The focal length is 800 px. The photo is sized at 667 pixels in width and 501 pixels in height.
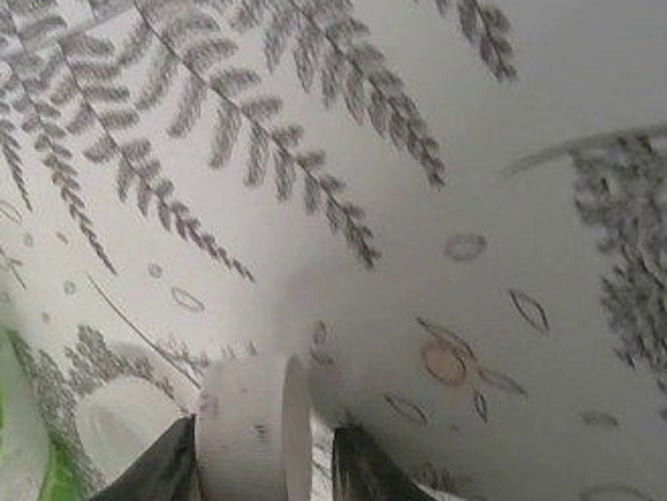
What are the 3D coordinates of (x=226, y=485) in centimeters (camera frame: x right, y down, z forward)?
(-1.8, 4.0, 13.1)

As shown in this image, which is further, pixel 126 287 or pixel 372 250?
pixel 126 287

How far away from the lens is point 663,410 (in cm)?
10.4

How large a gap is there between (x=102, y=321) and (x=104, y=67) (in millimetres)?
67

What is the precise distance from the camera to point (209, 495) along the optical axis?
0.132 metres

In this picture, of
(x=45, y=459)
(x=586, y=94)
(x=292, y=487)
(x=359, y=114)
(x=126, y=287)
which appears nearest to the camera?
(x=586, y=94)

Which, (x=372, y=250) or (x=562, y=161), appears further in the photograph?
(x=372, y=250)

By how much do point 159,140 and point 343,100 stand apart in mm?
43

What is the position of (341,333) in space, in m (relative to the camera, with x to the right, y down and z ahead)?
(0.001, 0.014, 0.136)

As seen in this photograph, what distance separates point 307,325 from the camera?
140mm

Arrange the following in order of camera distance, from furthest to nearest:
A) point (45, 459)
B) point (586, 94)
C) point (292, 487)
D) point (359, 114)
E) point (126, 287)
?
point (45, 459)
point (126, 287)
point (292, 487)
point (359, 114)
point (586, 94)

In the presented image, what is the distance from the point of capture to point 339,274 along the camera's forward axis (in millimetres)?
130

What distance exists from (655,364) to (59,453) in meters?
0.192

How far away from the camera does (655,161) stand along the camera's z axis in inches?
3.60

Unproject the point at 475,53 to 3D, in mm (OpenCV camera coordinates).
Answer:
(17, -23, 99)

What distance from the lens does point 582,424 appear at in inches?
4.46

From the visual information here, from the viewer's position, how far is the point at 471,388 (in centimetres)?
12.3

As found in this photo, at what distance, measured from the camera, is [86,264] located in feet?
0.583

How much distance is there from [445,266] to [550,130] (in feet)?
0.086

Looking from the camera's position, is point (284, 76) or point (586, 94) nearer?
point (586, 94)

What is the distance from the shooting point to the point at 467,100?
0.335 ft

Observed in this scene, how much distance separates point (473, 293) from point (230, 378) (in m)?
0.048
